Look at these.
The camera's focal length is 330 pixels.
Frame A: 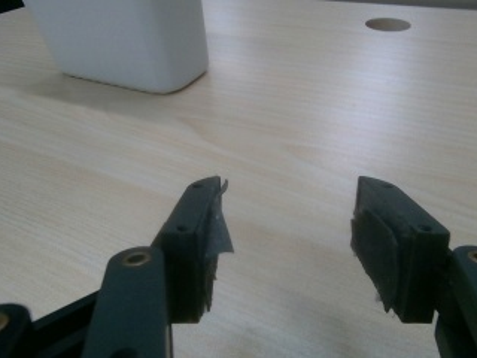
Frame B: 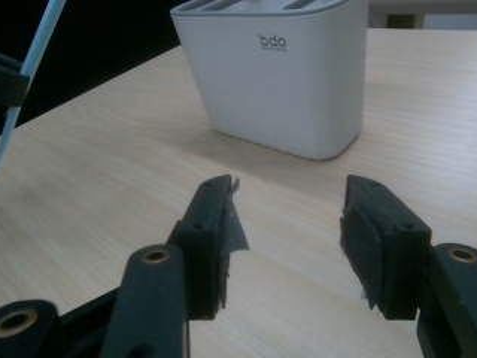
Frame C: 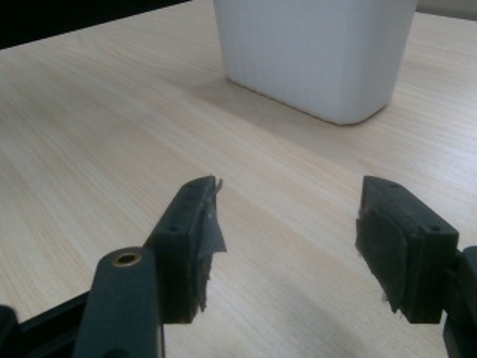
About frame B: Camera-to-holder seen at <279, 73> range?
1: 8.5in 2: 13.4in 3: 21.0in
1: 8.5in
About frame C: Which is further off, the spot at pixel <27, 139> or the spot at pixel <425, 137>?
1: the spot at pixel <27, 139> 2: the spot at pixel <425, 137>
1: the spot at pixel <27, 139>
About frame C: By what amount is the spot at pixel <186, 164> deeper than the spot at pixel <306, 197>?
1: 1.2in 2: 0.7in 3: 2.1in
1: 1.2in
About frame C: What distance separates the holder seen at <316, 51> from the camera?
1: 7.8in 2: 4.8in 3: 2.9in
1: 7.8in
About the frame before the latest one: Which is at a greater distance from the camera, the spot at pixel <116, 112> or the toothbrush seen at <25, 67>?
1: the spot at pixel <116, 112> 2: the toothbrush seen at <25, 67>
1: the spot at pixel <116, 112>
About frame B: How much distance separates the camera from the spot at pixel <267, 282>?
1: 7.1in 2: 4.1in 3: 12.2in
1: 7.1in
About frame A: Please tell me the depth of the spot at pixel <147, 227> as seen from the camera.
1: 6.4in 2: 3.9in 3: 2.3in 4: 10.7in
1: 6.4in
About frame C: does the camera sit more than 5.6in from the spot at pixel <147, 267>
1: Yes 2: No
2: No
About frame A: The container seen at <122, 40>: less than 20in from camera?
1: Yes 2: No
1: Yes
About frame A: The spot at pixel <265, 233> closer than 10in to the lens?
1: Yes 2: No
1: Yes
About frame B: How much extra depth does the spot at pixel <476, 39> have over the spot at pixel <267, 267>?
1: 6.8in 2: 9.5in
1: 6.8in
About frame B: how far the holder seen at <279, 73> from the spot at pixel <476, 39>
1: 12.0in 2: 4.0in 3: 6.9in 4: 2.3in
1: 12.0in
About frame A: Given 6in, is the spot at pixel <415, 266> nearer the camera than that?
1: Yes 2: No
1: Yes
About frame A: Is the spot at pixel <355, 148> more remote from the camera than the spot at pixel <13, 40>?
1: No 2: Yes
1: No
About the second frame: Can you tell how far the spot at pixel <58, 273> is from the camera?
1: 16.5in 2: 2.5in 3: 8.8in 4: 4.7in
3: 8.8in
